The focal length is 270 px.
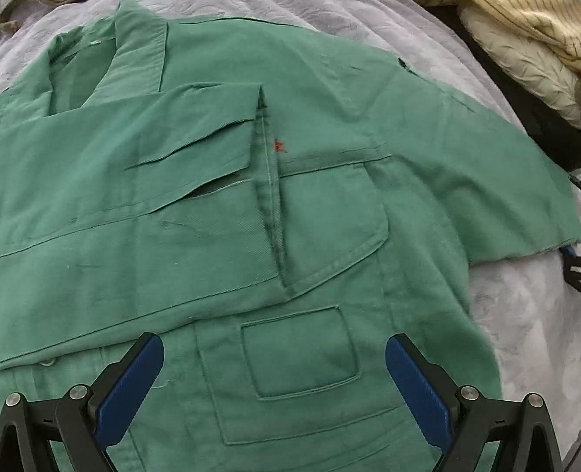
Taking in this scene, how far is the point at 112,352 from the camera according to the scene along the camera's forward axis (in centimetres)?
12.7

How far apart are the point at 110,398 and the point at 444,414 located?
0.321 ft

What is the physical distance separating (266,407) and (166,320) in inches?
2.97

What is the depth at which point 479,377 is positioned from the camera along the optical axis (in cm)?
13.2

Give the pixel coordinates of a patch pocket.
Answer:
(300,352)

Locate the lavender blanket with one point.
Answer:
[534, 322]

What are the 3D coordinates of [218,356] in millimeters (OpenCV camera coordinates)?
(-39, 66, 134)

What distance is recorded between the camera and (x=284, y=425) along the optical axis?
0.13 metres

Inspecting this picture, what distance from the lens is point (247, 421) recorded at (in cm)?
12.5

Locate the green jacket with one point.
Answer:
(193,230)

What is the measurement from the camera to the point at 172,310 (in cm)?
13.6

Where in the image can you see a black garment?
(551,134)

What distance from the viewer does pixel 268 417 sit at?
127mm

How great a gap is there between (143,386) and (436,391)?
0.332ft

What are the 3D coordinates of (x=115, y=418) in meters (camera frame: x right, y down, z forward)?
(-0.052, 0.054, 0.055)

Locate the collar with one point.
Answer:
(127, 55)

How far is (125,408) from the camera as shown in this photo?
0.203 ft

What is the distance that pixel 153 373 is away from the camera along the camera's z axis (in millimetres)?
87
